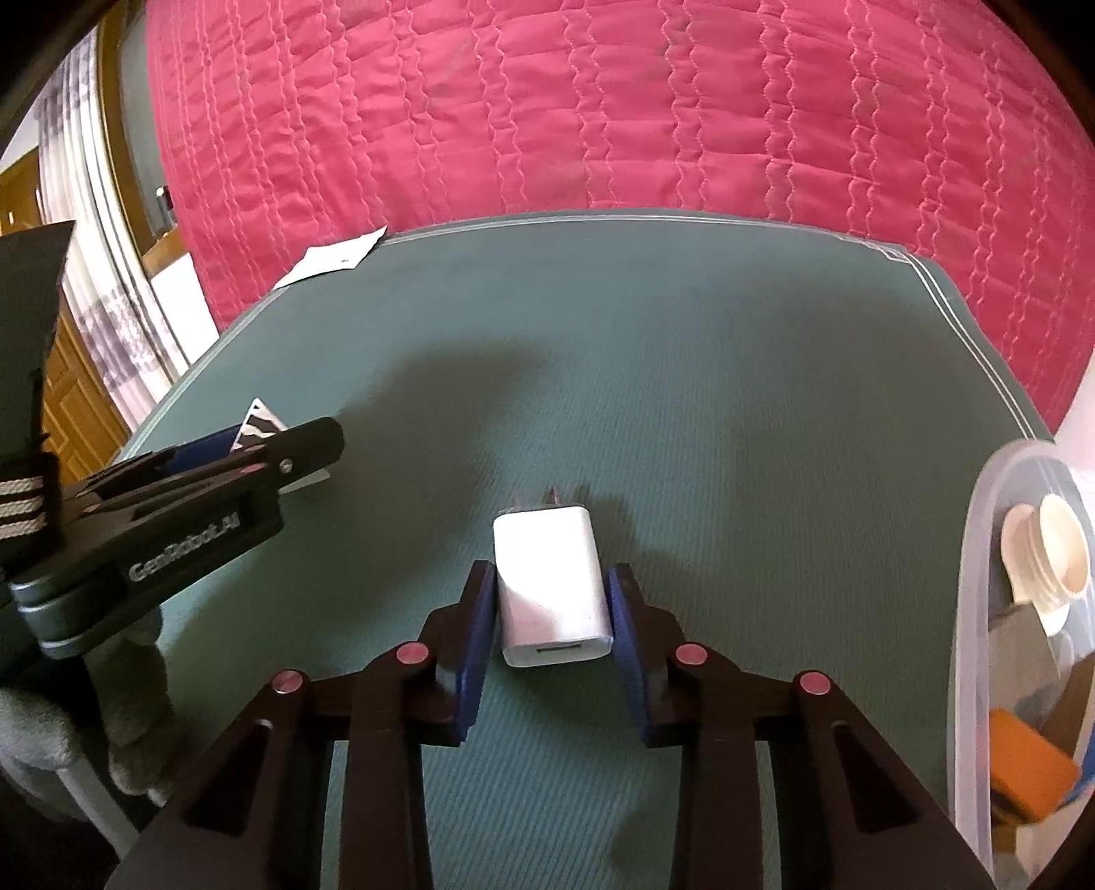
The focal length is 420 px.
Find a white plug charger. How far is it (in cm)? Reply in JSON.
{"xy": [553, 606], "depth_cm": 10.9}
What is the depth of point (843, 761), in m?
0.045
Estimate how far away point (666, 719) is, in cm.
6.2
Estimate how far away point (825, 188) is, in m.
0.302
